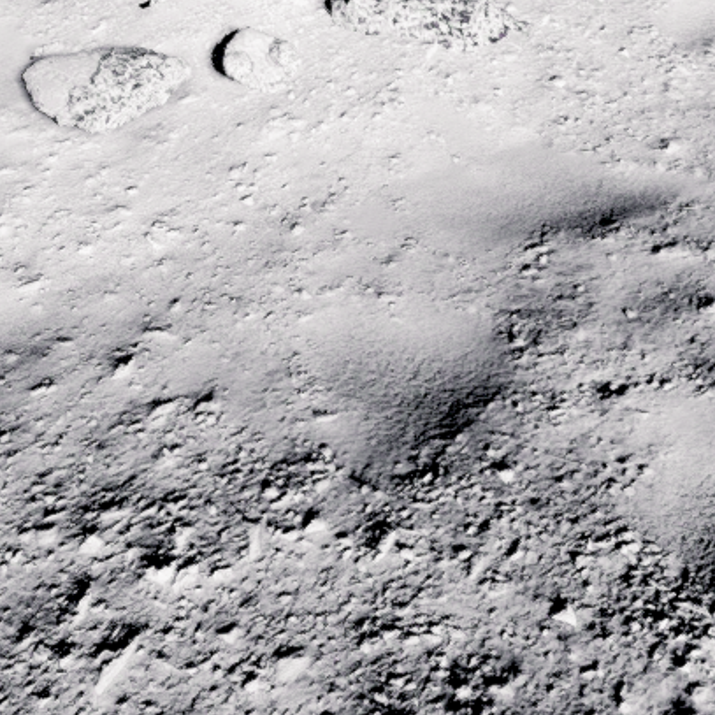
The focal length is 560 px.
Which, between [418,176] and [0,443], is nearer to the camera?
[0,443]

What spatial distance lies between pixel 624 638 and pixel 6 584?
200cm

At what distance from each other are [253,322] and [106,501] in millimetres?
1106

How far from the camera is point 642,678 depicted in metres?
1.68

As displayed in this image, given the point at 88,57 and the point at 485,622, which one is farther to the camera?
the point at 88,57

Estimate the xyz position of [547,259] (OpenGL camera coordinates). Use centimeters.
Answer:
(94, 49, -308)

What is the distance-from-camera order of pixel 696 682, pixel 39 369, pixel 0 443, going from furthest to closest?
pixel 39 369
pixel 0 443
pixel 696 682

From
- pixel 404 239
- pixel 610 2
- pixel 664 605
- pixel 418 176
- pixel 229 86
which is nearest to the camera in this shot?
pixel 664 605

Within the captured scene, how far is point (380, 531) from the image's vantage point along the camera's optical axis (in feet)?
6.41

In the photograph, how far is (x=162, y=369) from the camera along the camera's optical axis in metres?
2.48

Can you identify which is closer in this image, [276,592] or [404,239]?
[276,592]

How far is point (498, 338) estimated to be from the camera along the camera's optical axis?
2661mm

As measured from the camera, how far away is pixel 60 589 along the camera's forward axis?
1.74 meters

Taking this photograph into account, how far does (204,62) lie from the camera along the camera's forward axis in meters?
4.12

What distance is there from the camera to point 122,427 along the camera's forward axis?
2.24 metres

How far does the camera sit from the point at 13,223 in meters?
3.22

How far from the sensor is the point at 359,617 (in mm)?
1740

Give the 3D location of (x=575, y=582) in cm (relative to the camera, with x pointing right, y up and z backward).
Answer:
(68, -72, -187)

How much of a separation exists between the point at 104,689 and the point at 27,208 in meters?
2.93

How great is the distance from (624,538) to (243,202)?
264cm

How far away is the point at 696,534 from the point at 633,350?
87 centimetres

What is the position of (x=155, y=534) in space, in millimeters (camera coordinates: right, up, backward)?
(-728, -639, -1895)

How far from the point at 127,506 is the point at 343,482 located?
0.82 metres
